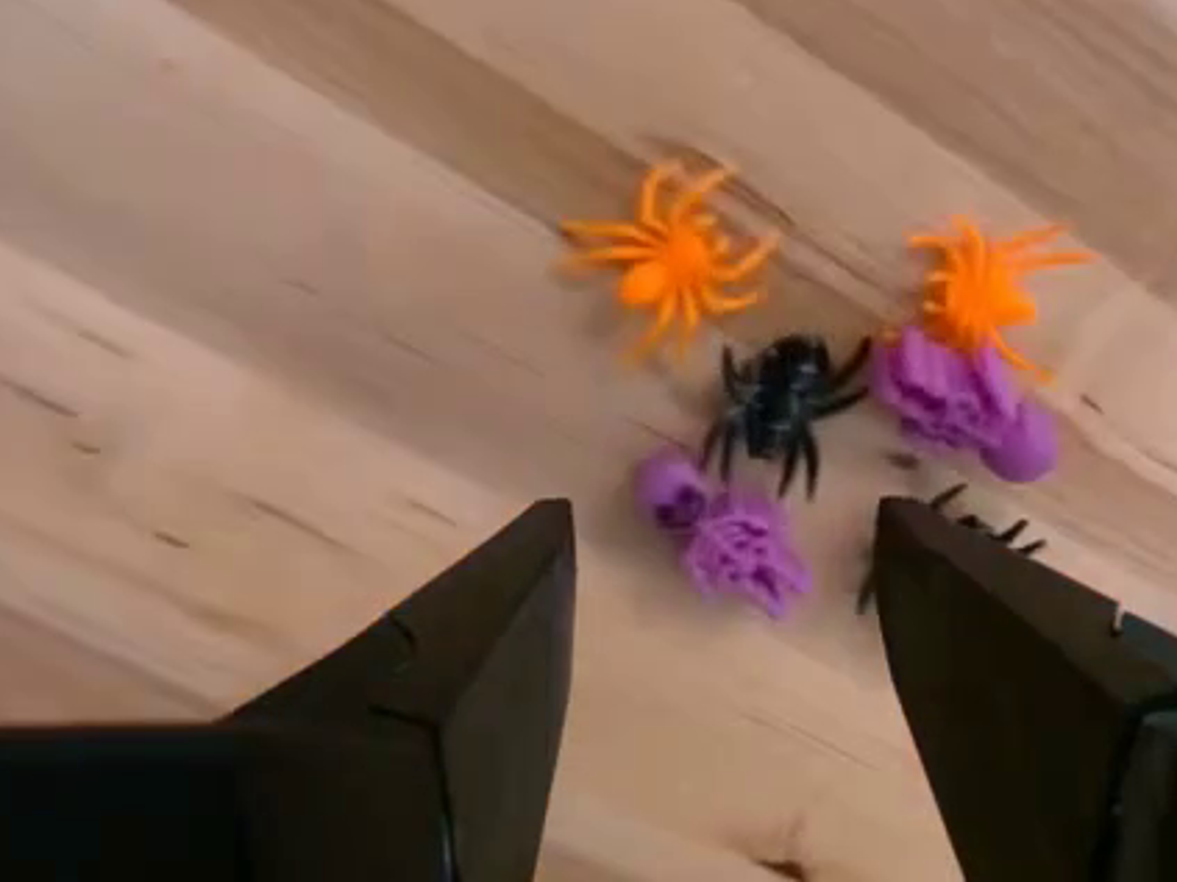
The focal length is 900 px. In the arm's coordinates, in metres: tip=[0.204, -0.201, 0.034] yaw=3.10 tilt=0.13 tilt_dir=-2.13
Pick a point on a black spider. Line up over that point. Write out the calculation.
Black spider: at (783, 404)
Going straight down, the gripper lands at: (699, 428)
Offset right in the image ≈ 0.013 m
Offset up in the image ≈ 0.006 m
Image right, in the arm's axes = (cos(yaw), sin(yaw)) = (cos(3.10), sin(3.10)) = (-0.999, 0.042)
Image up, in the arm's axes = (-sin(yaw), cos(yaw)) = (-0.042, -0.999)
Move = offset right × image right + offset up × image up = 0.013 × (-0.999, 0.042) + 0.006 × (-0.042, -0.999) = (-0.013, -0.005) m
Goal = tip + move = (0.204, -0.201) + (-0.013, -0.005) = (0.191, -0.206) m
Distance to move = √((-0.013)² + (-0.005)²) = 0.014 m
Lined up to begin with (within 0.02 m)? 0.014 < 0.02, so yes
